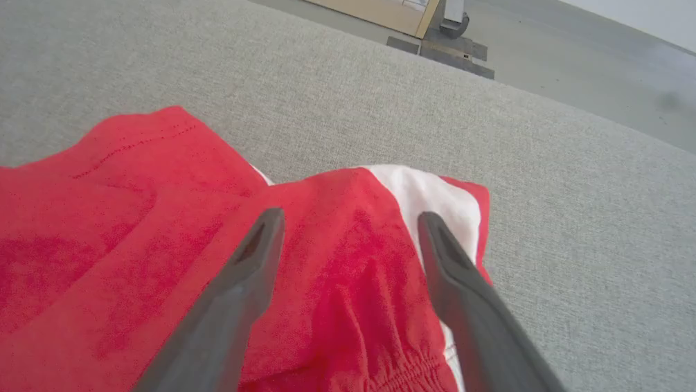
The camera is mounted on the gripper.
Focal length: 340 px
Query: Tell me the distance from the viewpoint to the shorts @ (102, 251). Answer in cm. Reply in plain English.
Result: The shorts @ (102, 251) sits 12.8 centimeters from the camera.
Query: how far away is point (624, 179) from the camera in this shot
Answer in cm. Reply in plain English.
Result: From the lens, point (624, 179) is about 24.1 centimeters away.
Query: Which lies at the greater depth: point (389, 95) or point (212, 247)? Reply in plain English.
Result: Checking point (389, 95) against point (212, 247), the farther from the camera turns out to be point (389, 95).
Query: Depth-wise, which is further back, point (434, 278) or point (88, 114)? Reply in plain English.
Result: Checking point (434, 278) against point (88, 114), the farther from the camera turns out to be point (88, 114).
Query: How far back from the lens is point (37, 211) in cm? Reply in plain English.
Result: Along the camera's viewing axis, point (37, 211) is 12.6 centimeters out.
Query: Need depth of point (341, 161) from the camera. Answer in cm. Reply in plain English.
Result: Point (341, 161) lies at roughly 19.9 centimeters from the camera.
